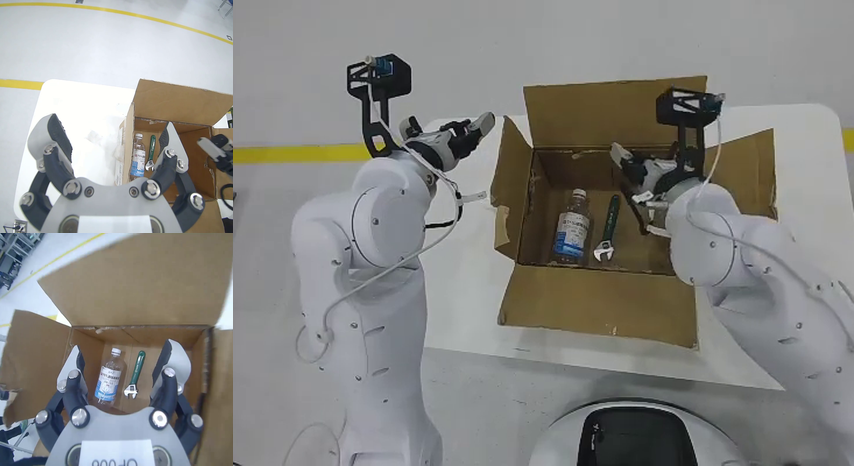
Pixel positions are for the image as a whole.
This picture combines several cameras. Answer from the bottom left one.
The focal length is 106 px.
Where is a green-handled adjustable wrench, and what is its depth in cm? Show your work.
Pixel: (134, 373)
Opposite edges: (128, 397), (145, 354)
Apparent size = √((145 - 128)² + (397 - 354)²) = 46 px
Real size ≈ 14.9 cm
Distance = focal length × real size / apparent size = 106 × 14.9 / 46 = 34.3 cm
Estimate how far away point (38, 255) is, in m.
2.65
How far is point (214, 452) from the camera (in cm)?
10.6
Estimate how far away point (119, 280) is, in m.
0.14
